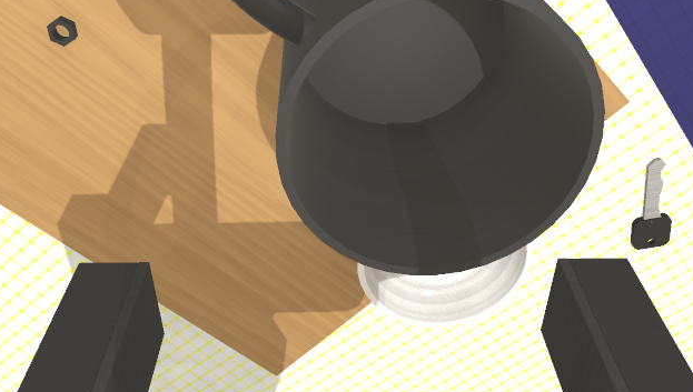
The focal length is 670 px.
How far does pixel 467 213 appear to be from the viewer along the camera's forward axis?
23.0 centimetres

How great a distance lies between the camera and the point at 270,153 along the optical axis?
305mm

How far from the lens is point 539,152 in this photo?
8.72 inches

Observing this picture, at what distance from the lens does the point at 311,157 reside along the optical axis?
0.230 meters

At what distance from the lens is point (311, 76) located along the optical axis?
282mm

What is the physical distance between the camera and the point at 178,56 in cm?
27.9

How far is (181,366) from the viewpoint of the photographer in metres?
0.376

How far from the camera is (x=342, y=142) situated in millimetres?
265

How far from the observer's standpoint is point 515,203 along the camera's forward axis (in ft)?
0.719

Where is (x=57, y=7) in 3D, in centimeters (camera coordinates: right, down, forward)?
(-11.5, -7.4, 26.6)

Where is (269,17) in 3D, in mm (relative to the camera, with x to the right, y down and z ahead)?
(-20, -48, 179)

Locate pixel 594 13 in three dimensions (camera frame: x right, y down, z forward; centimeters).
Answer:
(10.2, -7.6, 27.9)
